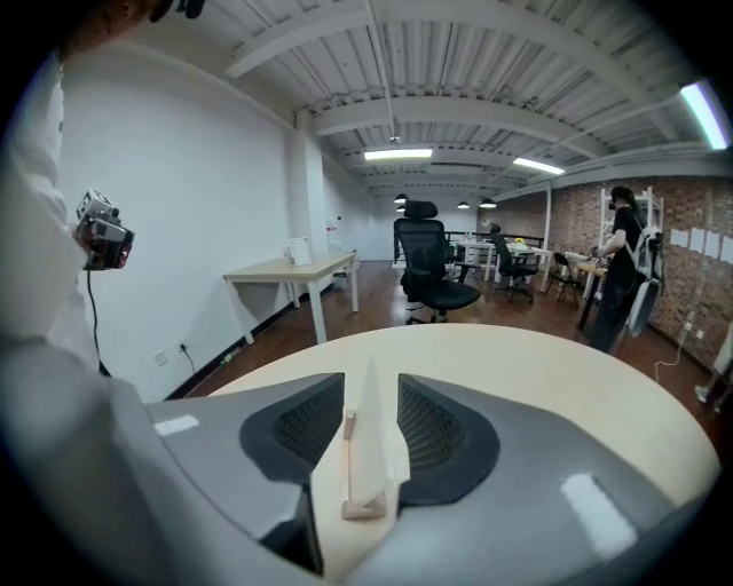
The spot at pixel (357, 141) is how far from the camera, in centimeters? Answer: 293.2 cm
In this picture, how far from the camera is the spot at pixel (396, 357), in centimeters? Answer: 34.3 cm
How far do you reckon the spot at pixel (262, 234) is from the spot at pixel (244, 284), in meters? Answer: 0.612 m
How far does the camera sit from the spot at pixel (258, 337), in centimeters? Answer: 163.4 cm
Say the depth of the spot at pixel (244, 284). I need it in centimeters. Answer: 148.4 cm
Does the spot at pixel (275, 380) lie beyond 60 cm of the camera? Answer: nope
